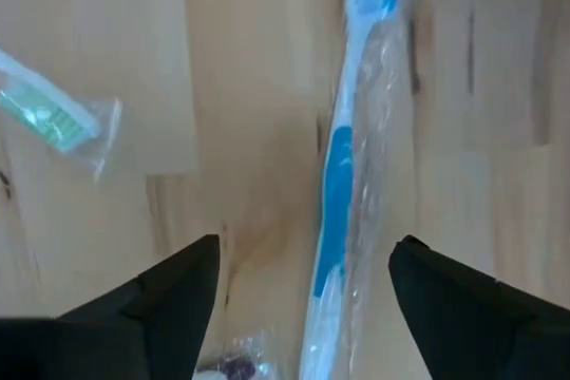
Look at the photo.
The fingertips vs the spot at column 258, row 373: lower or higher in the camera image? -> Higher
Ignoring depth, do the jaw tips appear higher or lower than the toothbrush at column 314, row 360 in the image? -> Higher
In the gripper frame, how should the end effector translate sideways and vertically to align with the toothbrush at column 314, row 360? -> Right: 0.5 centimetres, down: 5.4 centimetres
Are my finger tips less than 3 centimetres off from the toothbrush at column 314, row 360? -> No
